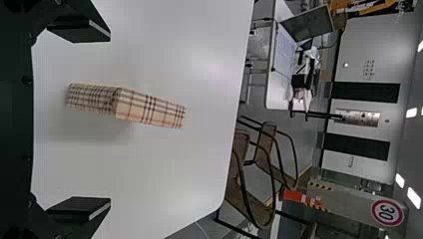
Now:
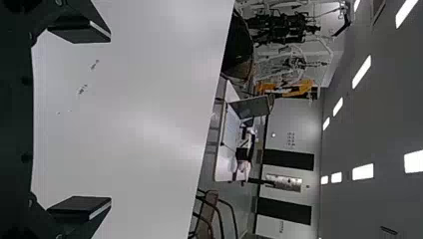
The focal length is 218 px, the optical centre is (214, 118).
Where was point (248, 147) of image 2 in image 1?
[306, 73]
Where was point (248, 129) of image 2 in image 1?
[306, 53]
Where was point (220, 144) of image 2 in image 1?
[271, 70]
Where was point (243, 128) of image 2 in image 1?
[300, 52]
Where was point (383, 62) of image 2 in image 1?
out of view
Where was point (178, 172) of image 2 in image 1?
[211, 87]
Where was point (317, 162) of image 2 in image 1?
[404, 93]
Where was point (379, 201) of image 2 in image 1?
out of view
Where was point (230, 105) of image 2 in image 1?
[282, 24]
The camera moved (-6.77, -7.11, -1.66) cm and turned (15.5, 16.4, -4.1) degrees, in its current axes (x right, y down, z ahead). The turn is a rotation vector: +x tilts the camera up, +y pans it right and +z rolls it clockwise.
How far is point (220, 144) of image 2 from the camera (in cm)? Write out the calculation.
In image 1: (271, 70)
Lens distortion: small
With the camera's turn undone = (271, 70) rotated by (-15.5, -16.4, 4.1) degrees = (208, 132)
Parallax in x = 208 - 220 = -12 px
Pixels from centre = 208 - 214 = -6 px
Depth = (focal length * move right - pixels from centre * move ahead) / parallax = (218 * (-6.77) - (-6) * (-1.66)) / (-12) = (-1475.86 - 9.96) / (-12) = -1485.82 / (-12) = 123.8 cm
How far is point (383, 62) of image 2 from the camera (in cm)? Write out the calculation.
In image 1: out of view, so can't triangulate
Estimated depth ~ 415.8 cm
